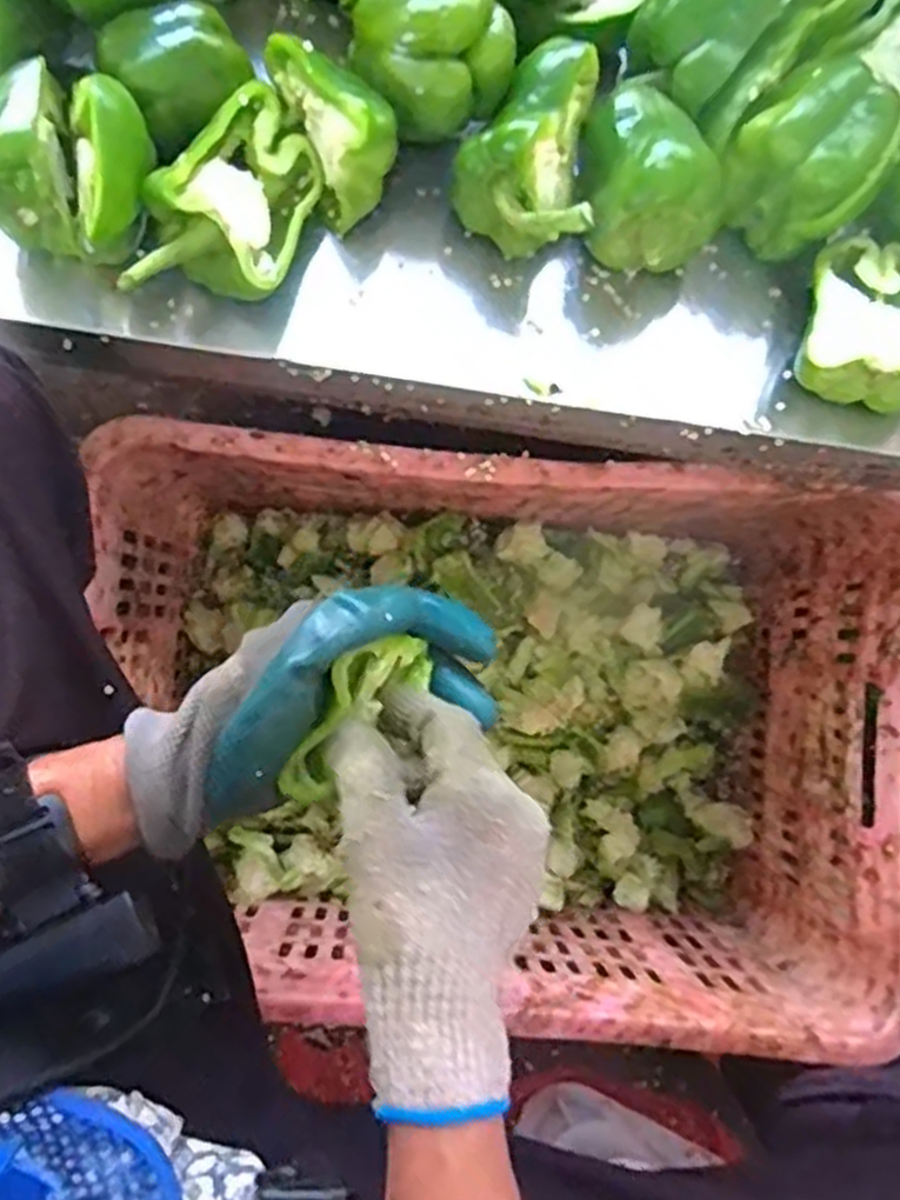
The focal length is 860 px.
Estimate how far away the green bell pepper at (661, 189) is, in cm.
45.5
